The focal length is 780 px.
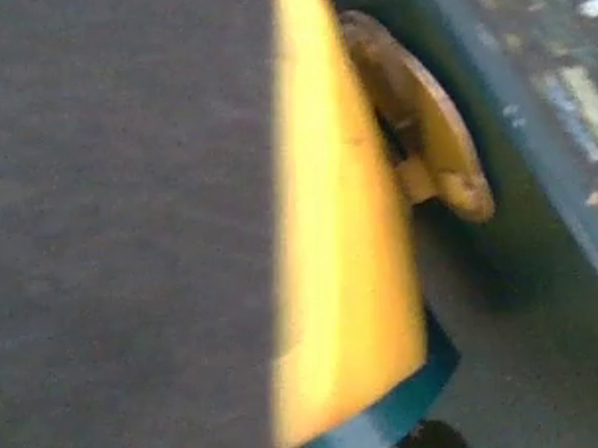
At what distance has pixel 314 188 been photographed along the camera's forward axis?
0.054 m

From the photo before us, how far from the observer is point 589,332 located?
0.236 feet

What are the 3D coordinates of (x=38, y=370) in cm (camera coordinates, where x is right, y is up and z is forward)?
(-1.3, -0.7, 4.1)

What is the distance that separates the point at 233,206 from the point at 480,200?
1.16 inches

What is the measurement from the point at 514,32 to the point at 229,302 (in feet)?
0.110

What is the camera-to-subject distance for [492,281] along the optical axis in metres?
0.080

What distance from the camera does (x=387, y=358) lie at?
2.50 inches

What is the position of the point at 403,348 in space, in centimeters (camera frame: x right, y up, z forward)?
(0.9, -1.1, 6.9)

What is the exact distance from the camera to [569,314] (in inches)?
2.85

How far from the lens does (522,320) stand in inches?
3.16

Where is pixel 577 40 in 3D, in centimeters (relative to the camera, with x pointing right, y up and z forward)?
(2.4, 1.6, 6.5)

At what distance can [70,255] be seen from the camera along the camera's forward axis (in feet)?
0.142

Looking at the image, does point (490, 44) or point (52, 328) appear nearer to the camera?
point (52, 328)

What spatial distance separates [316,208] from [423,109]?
19 mm

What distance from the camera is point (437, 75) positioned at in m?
0.066

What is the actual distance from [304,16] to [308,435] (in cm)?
3.0

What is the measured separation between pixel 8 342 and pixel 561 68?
4.7cm

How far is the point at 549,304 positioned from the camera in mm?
74
